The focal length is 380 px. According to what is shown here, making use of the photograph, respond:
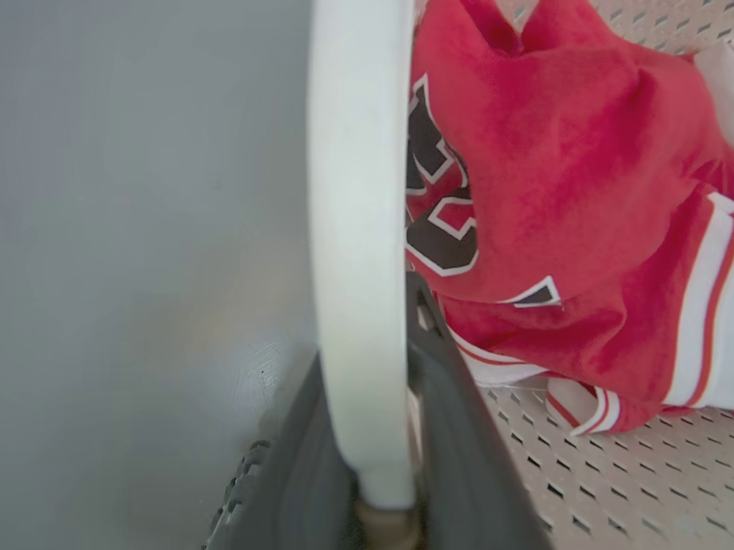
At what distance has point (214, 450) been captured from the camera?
1.219ft

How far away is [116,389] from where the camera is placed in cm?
35.4

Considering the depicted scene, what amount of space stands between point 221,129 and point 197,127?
0.02 m

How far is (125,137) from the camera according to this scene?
1.060ft

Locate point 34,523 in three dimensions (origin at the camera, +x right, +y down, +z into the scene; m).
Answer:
(-0.271, 0.204, 0.294)

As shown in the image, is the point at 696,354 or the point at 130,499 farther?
the point at 130,499

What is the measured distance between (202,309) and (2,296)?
0.599 ft

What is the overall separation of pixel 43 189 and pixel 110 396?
0.20 m

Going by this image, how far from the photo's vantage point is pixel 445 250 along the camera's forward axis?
129 mm

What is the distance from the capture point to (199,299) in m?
0.35

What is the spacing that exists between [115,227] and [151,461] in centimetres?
23.0

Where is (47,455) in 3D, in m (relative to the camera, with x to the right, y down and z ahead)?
(-0.312, 0.177, 0.356)

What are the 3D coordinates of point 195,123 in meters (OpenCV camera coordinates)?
(-0.153, -0.135, 0.326)

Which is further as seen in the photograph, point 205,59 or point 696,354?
point 205,59

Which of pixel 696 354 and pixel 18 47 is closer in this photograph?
pixel 696 354

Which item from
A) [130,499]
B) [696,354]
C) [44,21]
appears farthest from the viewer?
[130,499]

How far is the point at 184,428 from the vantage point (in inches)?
14.41

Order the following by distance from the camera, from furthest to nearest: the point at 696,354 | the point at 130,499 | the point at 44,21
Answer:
the point at 130,499
the point at 44,21
the point at 696,354

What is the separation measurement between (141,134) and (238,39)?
0.12 m

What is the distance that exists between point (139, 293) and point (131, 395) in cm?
10.0

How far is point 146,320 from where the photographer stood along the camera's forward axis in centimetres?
34.7

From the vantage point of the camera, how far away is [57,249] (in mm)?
332

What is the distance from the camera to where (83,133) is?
32.0 cm
